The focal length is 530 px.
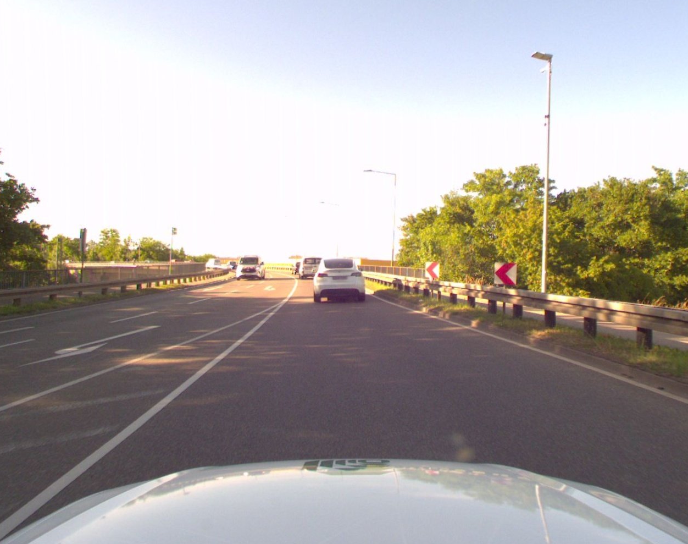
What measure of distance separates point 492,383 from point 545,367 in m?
1.30

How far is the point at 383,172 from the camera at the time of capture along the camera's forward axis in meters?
43.0

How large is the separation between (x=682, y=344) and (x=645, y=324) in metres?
2.64

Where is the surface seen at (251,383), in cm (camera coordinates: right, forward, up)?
(-118, 687, -140)

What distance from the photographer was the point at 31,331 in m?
12.7

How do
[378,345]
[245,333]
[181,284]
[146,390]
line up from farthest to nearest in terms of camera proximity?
[181,284] → [245,333] → [378,345] → [146,390]

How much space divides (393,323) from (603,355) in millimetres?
5648

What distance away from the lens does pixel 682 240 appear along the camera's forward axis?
35474 millimetres

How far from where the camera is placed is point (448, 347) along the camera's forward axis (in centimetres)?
920

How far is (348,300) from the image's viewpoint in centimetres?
2074

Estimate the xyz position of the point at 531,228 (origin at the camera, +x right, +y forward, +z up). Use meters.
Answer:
(9.71, 27.61, 2.23)

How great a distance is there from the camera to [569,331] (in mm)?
9627

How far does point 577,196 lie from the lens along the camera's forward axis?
3804 cm

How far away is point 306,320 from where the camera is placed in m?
13.7

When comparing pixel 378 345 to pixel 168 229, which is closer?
pixel 378 345

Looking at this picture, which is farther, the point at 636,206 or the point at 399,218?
the point at 399,218

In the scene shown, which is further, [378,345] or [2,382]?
[378,345]

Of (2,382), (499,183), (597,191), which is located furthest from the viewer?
(499,183)

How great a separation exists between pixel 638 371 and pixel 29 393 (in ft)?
24.9

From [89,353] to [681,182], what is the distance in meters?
48.0

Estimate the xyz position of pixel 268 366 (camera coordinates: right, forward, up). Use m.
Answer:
(-1.11, 7.92, -1.36)

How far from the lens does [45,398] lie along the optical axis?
20.5 feet

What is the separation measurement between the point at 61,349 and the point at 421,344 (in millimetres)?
6581
